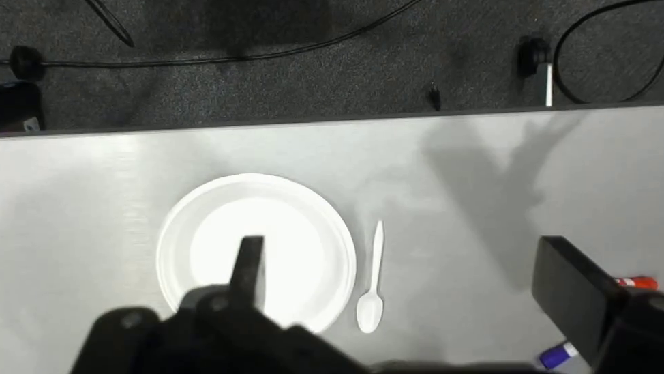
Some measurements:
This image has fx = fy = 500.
[INFO] nearer item, point (574, 54) vs point (498, 160): Point (498, 160)
[INFO] point (180, 240) camera depth: 55.2 centimetres
[INFO] estimated depth of point (301, 236): 56.8 centimetres
[INFO] range point (301, 236) to point (594, 160): 33.0 centimetres
[INFO] d(point (180, 240), point (572, 273)): 47.6 centimetres
[INFO] point (594, 160) distance from viewpoint: 56.4 centimetres
